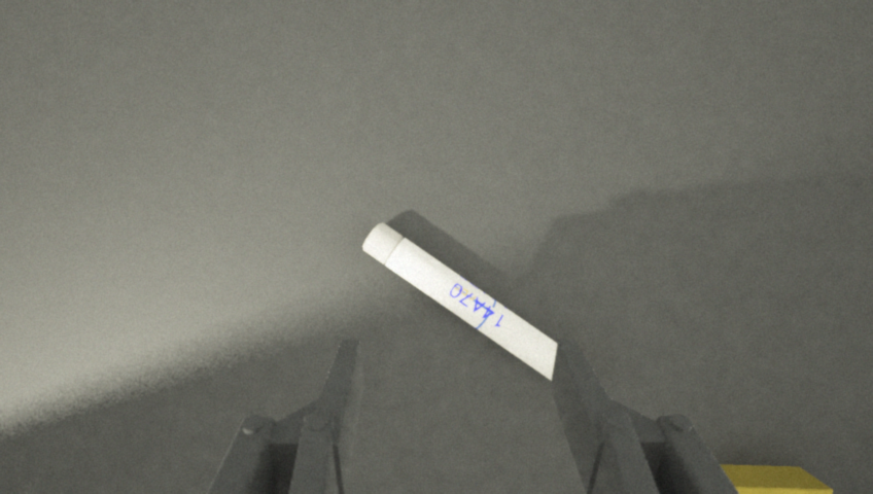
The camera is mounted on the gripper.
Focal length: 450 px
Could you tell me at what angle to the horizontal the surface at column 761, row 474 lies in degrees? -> about 90°
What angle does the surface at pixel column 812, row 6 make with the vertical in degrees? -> about 90°
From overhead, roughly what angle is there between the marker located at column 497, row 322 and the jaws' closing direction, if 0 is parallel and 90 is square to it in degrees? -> about 34°
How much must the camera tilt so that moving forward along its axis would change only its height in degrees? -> about 3°
